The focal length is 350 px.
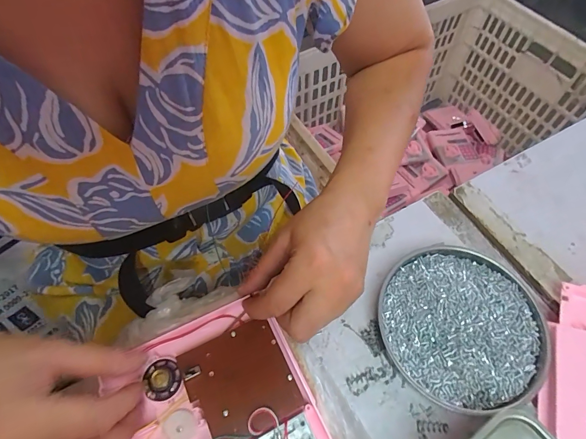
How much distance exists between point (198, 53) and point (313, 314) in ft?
0.602

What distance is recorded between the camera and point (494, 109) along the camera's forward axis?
4.084 feet

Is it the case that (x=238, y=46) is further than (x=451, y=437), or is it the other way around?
(x=451, y=437)

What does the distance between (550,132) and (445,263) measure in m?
1.079

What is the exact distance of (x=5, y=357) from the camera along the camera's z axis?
7.84 inches

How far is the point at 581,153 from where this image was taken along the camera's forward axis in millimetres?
418

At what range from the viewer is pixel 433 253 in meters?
0.335

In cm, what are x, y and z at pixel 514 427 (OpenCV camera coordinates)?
(14.9, 14.0, 23.8)

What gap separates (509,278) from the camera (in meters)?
0.318

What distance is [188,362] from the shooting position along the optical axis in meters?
0.266

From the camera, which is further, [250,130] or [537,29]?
[537,29]

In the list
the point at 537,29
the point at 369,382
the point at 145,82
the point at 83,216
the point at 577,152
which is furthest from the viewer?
the point at 537,29

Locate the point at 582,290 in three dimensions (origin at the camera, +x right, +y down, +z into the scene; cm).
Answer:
(25.1, 6.2, 30.7)

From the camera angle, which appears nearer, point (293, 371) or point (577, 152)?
point (293, 371)

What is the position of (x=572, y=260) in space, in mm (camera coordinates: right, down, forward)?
(271, 40, 343)

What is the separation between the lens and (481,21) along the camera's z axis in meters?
1.149

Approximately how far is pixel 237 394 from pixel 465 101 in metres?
1.393

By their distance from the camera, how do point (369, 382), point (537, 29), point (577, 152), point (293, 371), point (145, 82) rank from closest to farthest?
point (145, 82) < point (293, 371) < point (369, 382) < point (577, 152) < point (537, 29)

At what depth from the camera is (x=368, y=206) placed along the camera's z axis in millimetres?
296

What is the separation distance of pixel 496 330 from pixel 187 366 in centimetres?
25.3

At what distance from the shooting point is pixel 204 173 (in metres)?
0.253

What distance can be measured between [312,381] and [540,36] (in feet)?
3.956

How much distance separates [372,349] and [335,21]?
26.2cm
